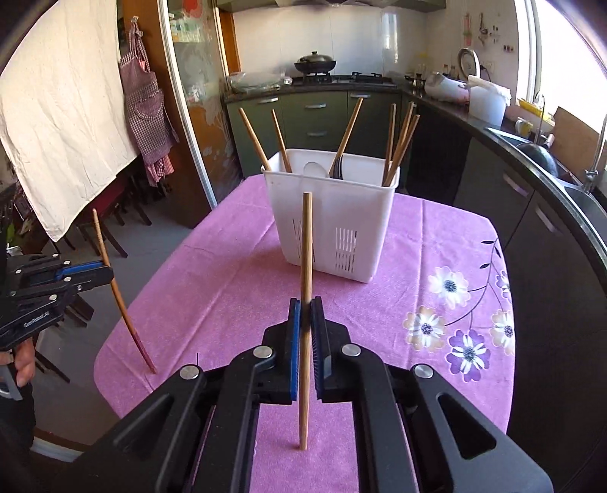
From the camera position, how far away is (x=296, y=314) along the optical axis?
0.110 m

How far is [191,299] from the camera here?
1.050ft

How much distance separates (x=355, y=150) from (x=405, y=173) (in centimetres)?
42.4

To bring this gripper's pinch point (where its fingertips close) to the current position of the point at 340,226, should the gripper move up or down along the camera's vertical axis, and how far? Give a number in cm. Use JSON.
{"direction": "up", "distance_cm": 6.2}

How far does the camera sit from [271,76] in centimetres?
136.4

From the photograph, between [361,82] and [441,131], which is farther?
[361,82]

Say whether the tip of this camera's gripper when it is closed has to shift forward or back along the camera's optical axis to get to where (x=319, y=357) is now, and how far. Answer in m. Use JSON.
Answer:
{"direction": "back", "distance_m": 0.048}

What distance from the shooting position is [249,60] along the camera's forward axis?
1519mm

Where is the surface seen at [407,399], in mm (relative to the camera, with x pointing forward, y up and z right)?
(61, -50, 36)

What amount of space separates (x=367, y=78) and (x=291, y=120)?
0.714m

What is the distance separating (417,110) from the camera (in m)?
1.102

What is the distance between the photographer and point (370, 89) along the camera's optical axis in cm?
128.7

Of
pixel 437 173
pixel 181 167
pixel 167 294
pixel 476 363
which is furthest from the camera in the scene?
pixel 181 167

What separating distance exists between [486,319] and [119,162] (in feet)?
4.770

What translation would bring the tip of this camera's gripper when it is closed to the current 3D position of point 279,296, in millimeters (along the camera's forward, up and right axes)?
(184, -27, -31)

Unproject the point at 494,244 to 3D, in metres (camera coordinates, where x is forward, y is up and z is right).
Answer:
(0.332, 0.012, 0.366)

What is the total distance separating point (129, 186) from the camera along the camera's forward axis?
152.4cm

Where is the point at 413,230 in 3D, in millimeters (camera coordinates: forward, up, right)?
(378, 36, 196)

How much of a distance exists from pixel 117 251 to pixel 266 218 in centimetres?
185.7

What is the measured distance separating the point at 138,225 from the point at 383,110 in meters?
2.242

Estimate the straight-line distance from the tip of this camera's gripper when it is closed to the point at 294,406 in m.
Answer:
0.156

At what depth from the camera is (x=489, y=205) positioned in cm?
64.6

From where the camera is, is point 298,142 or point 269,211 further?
point 298,142

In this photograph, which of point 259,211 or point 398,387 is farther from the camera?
point 259,211

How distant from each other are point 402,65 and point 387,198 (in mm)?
2187

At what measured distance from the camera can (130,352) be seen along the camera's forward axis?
256 mm

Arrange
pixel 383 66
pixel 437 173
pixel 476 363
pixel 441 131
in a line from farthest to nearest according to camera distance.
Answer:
pixel 383 66
pixel 437 173
pixel 441 131
pixel 476 363
